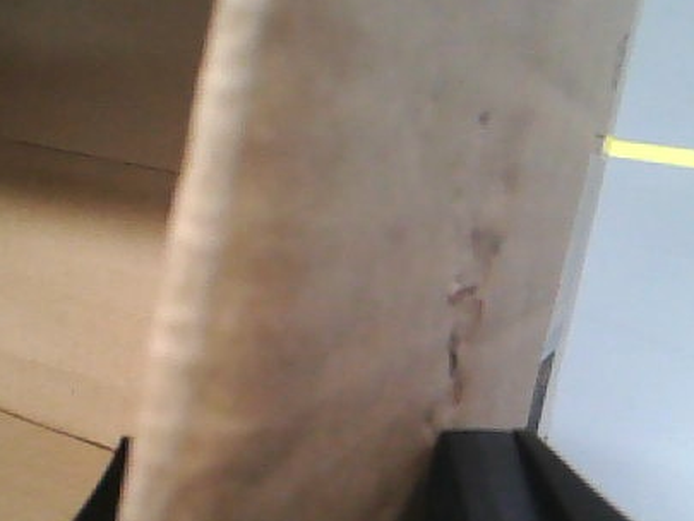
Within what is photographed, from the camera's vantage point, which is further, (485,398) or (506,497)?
(485,398)

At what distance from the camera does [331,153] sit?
7.2 cm

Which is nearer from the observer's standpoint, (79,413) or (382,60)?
(382,60)

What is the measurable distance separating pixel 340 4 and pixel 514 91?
5.7cm

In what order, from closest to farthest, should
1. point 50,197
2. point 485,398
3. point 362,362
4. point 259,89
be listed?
point 259,89 → point 362,362 → point 485,398 → point 50,197

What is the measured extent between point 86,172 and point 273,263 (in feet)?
1.012

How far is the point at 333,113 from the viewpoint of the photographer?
0.233 feet

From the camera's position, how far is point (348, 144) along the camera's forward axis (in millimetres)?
74

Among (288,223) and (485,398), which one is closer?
(288,223)

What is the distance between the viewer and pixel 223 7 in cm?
6.3

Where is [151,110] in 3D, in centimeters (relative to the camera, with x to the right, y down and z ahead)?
(-7.9, -6.1, 34.0)

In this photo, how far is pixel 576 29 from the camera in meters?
0.148

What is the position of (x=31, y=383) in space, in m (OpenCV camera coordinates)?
(-0.141, 0.055, 0.374)

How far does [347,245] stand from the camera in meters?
0.077

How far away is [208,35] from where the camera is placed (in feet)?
1.074

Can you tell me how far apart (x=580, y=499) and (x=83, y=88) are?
1.012ft

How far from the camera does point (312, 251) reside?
0.234 ft

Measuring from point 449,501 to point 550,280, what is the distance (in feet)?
0.335

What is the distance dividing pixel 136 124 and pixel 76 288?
0.078 metres

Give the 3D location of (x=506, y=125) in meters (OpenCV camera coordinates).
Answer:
(0.022, -0.019, 0.119)

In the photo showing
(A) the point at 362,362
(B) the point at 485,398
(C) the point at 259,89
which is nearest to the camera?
(C) the point at 259,89

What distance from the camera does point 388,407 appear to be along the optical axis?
9.4cm
